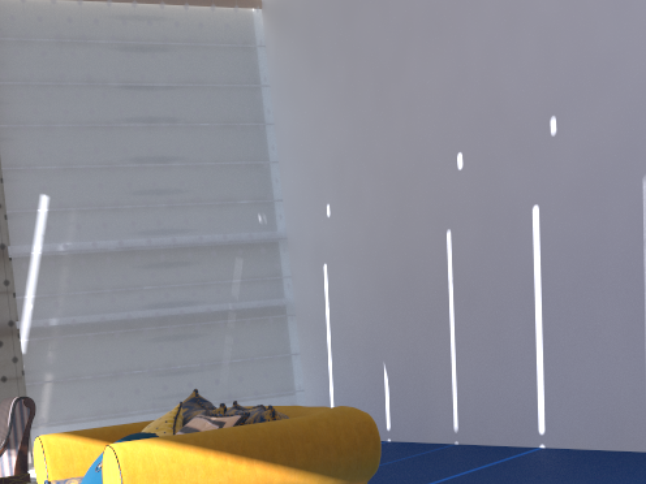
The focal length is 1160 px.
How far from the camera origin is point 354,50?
515 inches

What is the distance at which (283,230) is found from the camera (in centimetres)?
1516

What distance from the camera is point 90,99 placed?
1438 centimetres

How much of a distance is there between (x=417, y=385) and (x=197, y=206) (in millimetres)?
4105

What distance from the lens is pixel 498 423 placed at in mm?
10800

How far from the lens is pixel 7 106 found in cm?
1396

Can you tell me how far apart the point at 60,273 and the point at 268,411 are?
9.88 metres

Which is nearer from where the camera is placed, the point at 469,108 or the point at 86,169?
the point at 469,108

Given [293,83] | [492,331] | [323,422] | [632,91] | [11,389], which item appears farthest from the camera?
[293,83]

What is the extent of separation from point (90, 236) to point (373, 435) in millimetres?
10327

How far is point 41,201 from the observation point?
14.0m

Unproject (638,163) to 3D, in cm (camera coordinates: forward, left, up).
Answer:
(879, -243, 61)

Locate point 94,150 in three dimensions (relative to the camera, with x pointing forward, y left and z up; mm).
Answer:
(14311, 2726, 1086)

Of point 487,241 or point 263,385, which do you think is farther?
point 263,385

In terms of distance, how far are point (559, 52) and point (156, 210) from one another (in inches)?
252

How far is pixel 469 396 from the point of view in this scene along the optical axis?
11252 millimetres

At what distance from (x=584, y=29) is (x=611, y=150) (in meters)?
1.03

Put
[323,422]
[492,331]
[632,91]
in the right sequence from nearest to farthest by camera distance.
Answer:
[323,422]
[632,91]
[492,331]

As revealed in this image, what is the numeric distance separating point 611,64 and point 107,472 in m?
6.25

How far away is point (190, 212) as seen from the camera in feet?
48.2

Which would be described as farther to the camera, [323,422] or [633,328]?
[633,328]

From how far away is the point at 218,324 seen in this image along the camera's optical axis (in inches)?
576

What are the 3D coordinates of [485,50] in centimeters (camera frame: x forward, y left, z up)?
(1068, -149, 176)
